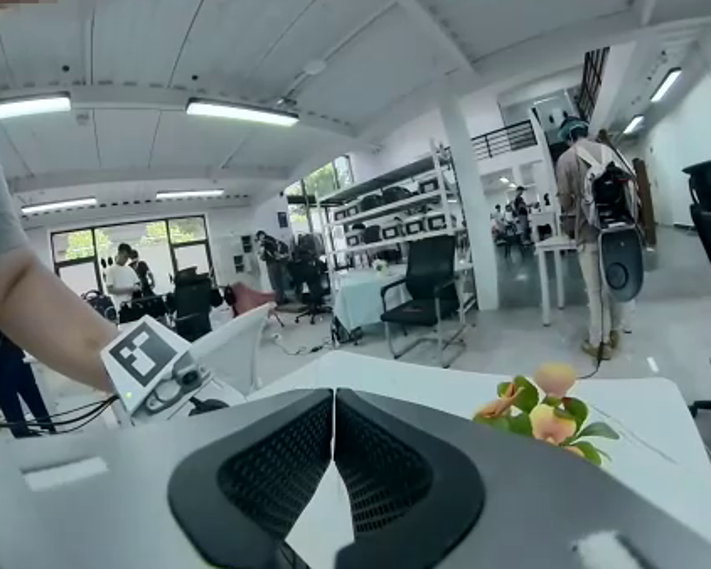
[INFO] farther object (point 295,170 | point 133,128): point 295,170
[INFO] point 135,73 distance from viewpoint: 131 cm
[INFO] front-most of point 127,133, point 223,68: point 223,68
